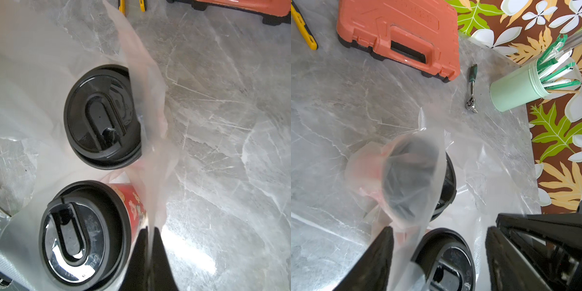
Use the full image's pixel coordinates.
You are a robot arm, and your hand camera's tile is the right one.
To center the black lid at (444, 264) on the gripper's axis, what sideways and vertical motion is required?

0.5 cm to the right, then 9.3 cm down

